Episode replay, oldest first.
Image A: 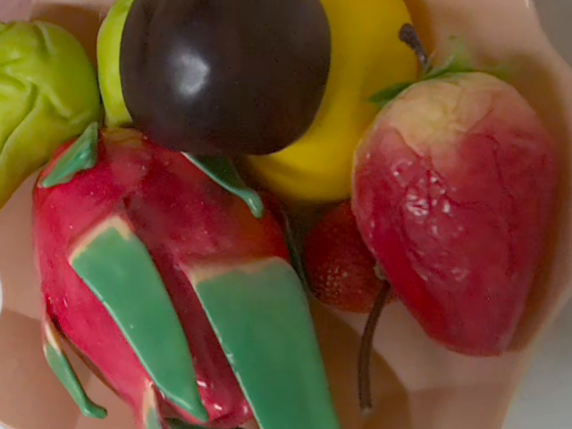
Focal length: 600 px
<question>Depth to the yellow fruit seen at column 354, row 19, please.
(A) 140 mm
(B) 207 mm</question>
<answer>(B)</answer>
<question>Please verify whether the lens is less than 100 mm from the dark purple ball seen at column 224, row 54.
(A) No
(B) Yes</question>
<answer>(A)</answer>
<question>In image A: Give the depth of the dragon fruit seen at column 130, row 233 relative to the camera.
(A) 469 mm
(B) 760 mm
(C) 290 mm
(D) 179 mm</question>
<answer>(D)</answer>
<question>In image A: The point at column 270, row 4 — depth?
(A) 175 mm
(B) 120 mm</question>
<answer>(A)</answer>
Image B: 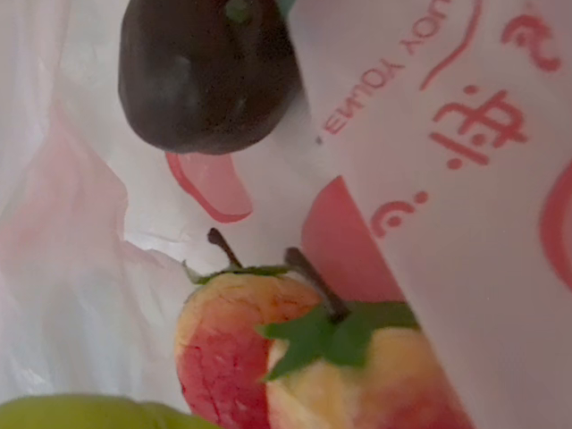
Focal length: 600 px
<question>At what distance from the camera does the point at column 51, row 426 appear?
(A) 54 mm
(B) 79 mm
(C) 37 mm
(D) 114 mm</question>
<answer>(B)</answer>
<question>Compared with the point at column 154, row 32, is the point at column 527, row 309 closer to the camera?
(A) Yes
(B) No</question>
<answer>(A)</answer>
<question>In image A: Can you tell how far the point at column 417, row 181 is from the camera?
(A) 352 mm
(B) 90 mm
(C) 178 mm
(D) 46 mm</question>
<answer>(C)</answer>
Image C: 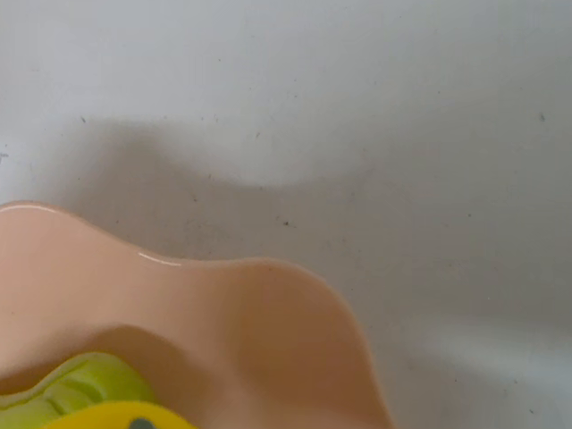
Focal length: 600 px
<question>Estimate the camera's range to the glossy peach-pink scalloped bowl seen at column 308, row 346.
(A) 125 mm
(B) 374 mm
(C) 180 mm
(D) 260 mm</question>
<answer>(C)</answer>
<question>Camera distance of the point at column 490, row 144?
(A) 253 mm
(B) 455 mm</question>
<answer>(A)</answer>
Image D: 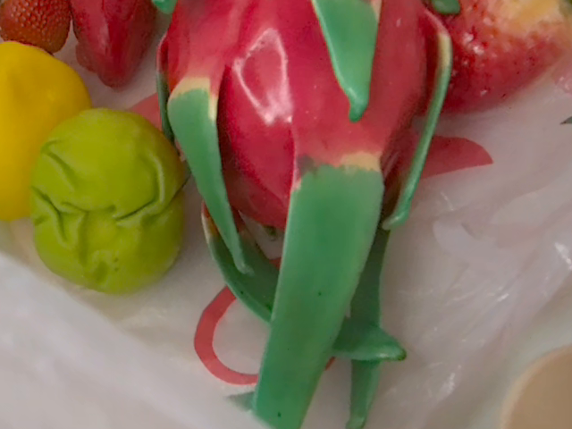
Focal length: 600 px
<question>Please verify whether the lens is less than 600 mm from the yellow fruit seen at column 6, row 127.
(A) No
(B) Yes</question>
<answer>(B)</answer>
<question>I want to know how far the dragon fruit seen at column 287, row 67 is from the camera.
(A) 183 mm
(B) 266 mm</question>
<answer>(A)</answer>
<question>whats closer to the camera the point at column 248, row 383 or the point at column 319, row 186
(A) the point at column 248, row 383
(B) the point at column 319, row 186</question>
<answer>(B)</answer>
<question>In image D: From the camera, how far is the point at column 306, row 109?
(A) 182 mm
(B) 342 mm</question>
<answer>(A)</answer>
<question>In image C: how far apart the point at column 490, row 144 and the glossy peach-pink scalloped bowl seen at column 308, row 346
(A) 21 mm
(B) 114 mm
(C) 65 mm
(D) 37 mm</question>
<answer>(B)</answer>
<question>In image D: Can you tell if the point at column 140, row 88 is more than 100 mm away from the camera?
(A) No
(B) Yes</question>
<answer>(B)</answer>
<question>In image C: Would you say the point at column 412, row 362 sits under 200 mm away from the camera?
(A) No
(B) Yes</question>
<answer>(A)</answer>
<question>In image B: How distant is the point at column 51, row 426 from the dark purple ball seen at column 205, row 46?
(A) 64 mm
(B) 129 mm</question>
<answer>(B)</answer>
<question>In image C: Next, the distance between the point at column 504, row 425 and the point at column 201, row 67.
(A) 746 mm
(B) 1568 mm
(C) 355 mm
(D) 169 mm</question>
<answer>(D)</answer>
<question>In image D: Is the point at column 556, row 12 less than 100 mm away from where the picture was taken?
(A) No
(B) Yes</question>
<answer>(A)</answer>
